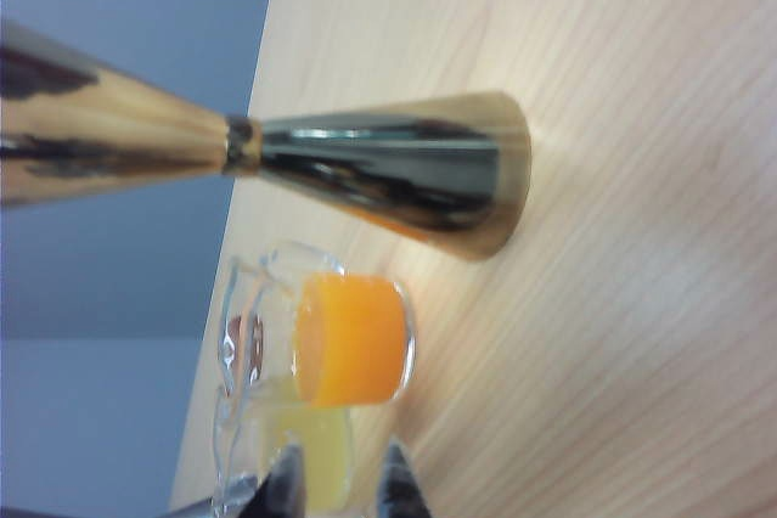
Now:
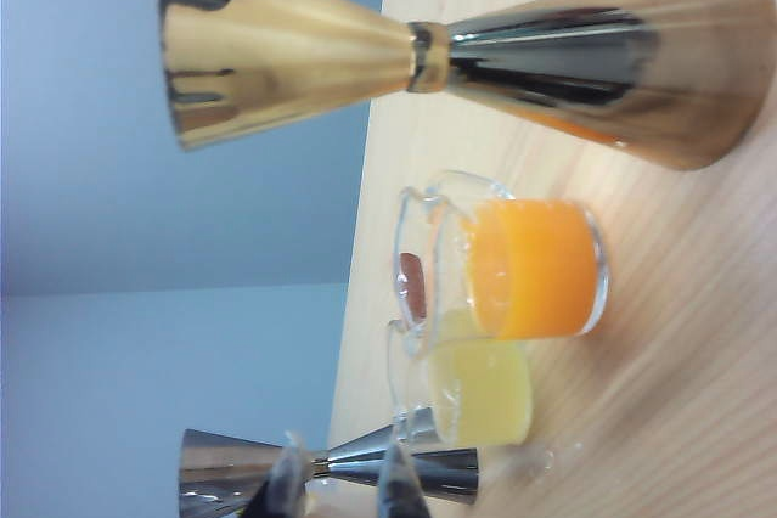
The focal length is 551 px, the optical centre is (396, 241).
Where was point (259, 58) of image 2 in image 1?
[65, 134]
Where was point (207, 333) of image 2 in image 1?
[34, 391]
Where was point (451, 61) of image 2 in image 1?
[263, 152]
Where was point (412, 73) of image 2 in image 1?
[225, 159]
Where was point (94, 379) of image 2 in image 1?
out of view
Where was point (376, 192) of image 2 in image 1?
[235, 249]
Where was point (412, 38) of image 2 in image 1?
[227, 129]
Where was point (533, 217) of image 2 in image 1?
[353, 291]
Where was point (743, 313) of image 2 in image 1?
[504, 387]
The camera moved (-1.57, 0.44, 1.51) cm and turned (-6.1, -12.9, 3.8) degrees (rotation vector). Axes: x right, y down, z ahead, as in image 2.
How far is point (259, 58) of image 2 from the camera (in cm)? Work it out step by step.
Match in image 1: (65, 134)
Lens distortion: small
Without the rotation = (65, 134) rotated by (6.1, 12.9, -3.8) degrees = (203, 102)
Shift in x = 203 - 259 = -56 px
Pixels from centre = 203 - 396 = -193 px
Depth = (focal length * move right - pixels from centre * move ahead) / shift = (551 * (-1.57) - (-193) * 1.51) / (-56) = (-865.07 - (-291.43)) / (-56) = -573.64 / (-56) = 10.2 cm
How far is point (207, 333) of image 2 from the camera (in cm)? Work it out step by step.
Match in image 1: (34, 391)
Lens distortion: small
Without the rotation = (34, 391) rotated by (6.1, 12.9, -3.8) degrees = (204, 334)
Shift in x = 204 - 207 = -3 px, too small to triangulate
Depth ≈ 270.1 cm
